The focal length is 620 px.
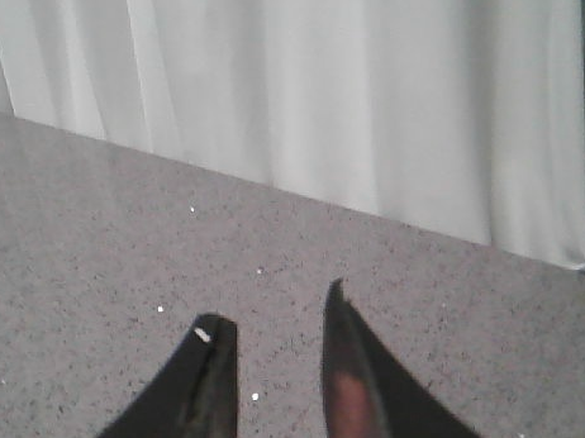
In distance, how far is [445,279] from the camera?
56.2cm

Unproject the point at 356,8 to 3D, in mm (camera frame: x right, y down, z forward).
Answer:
(59, -194, 569)

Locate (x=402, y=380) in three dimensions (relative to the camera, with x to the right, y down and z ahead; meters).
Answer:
(0.015, 0.022, 0.088)

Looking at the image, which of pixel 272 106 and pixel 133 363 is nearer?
pixel 133 363

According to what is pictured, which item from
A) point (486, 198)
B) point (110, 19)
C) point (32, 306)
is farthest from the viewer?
point (110, 19)

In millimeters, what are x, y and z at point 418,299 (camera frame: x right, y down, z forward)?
(106, 68, 539)

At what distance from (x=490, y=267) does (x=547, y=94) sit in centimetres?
16.0

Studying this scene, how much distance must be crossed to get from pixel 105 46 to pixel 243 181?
0.244m

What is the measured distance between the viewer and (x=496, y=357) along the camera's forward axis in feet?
1.571

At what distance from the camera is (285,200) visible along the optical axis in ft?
2.260

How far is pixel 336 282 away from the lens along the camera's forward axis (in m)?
0.538

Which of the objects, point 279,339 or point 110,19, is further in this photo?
point 110,19

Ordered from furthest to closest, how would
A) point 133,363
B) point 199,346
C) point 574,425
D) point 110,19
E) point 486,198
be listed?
point 110,19 > point 486,198 > point 133,363 > point 574,425 > point 199,346

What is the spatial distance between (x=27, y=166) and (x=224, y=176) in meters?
0.264

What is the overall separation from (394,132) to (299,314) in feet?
0.658

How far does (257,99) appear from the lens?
67.6 cm

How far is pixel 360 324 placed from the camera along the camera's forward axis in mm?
106

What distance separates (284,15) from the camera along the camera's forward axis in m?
0.618

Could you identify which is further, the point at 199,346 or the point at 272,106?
the point at 272,106

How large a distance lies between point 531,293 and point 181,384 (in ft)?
1.660

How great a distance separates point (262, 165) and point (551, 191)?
1.014ft

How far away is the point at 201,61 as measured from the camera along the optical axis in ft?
2.219

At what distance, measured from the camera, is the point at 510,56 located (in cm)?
52.7
